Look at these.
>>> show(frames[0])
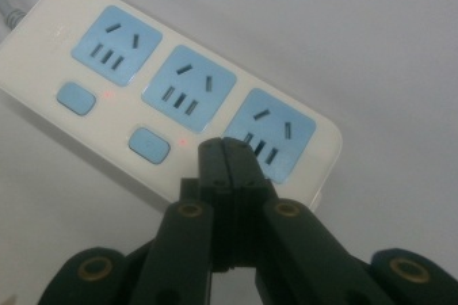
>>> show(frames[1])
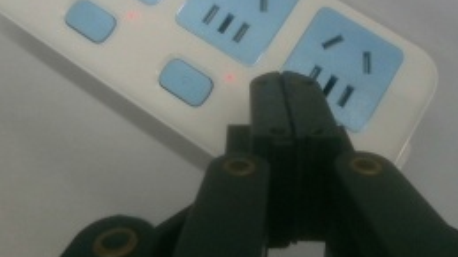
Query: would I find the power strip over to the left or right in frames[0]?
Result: left
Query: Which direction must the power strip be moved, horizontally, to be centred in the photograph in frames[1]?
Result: right
